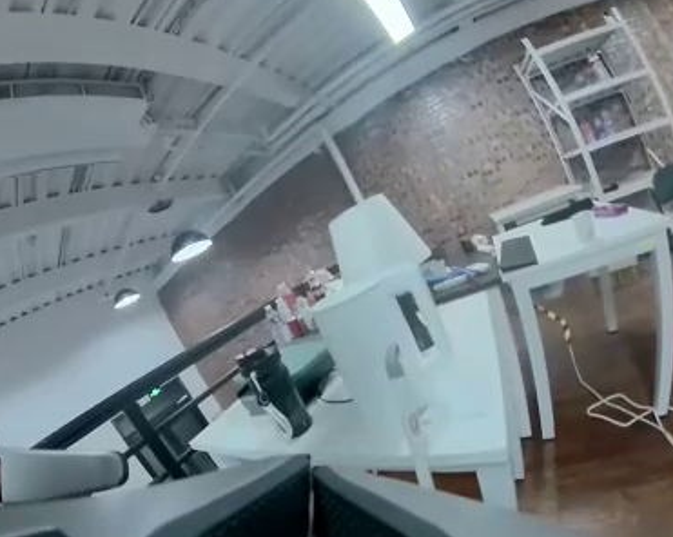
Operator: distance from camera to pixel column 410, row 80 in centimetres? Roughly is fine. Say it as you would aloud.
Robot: Two hundred eighty centimetres.
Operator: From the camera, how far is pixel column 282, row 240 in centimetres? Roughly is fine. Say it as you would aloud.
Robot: Three hundred ninety-eight centimetres.
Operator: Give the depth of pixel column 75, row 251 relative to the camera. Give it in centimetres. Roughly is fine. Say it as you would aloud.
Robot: Three hundred nineteen centimetres.
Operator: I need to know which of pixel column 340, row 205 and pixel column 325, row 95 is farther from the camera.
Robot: Pixel column 340, row 205.
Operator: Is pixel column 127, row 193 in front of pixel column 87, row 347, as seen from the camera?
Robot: Yes.
